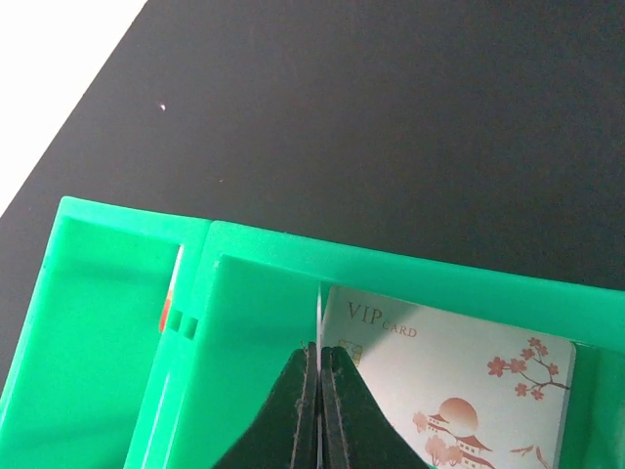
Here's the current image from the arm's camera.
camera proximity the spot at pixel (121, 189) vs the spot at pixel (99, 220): the spot at pixel (99, 220)
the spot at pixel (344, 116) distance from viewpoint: 20.2 centimeters
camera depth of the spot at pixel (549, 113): 14.6 centimeters
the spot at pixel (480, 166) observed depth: 15.6 centimeters
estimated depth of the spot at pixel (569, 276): 13.1 centimeters
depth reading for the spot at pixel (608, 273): 12.5 centimeters
